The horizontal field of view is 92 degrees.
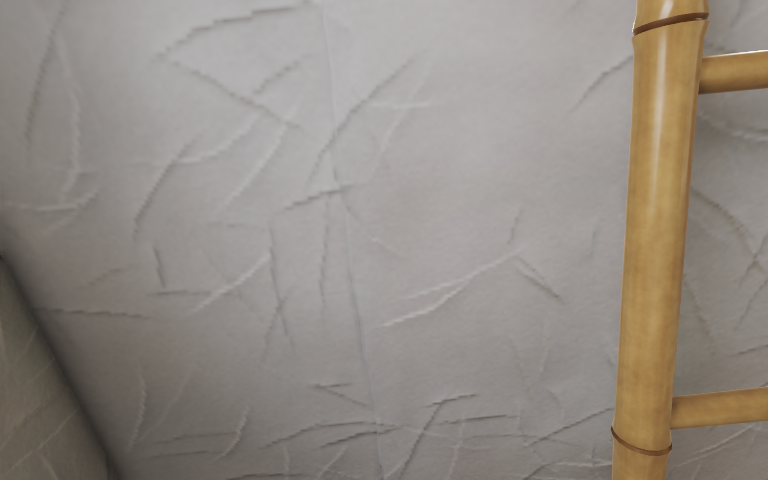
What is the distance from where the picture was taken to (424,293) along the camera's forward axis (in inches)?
18.18

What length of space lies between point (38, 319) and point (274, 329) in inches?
11.12

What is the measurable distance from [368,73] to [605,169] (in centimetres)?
27.6

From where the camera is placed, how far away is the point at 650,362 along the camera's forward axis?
0.317m

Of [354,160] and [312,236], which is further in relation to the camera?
[312,236]

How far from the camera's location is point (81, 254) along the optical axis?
42.6 centimetres

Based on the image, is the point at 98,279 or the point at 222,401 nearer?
the point at 98,279

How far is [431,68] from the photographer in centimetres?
36.7

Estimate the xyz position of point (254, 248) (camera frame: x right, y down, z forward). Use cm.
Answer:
(-14.9, 1.0, 43.2)

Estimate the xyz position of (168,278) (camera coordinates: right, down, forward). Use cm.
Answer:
(-25.4, 4.5, 44.2)

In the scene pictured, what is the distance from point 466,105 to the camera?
0.381m

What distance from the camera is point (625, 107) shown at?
38.8 centimetres

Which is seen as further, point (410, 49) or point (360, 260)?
point (360, 260)

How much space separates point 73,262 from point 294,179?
0.906 feet

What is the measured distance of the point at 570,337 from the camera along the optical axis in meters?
0.496

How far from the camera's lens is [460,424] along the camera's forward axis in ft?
1.795

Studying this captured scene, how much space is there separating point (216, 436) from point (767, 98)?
78.5cm

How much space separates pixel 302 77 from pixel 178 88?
0.121 m

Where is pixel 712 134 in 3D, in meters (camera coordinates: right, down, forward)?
(0.352, -0.113, 0.402)

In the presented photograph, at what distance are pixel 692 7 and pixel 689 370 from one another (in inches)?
19.24

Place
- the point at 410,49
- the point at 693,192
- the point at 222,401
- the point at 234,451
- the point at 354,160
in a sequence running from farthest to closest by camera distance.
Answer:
the point at 234,451 > the point at 222,401 > the point at 693,192 > the point at 354,160 > the point at 410,49

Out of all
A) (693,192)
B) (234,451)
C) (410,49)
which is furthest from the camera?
(234,451)

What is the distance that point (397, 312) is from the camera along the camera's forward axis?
47.1 cm
